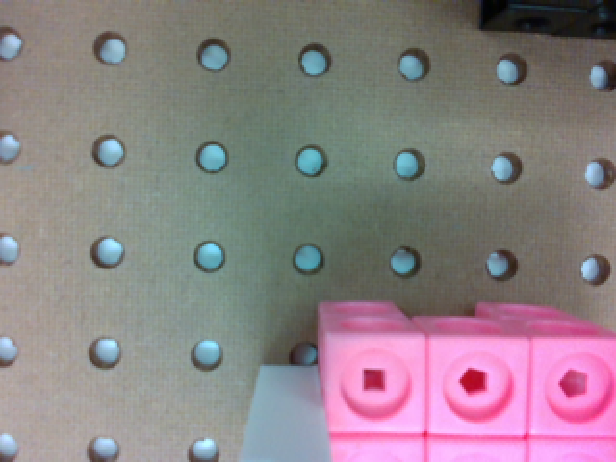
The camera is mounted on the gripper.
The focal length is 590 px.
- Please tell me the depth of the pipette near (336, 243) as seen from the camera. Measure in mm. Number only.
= pipette not found
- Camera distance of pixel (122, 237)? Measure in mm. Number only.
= 149
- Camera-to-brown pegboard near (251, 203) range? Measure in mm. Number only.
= 151
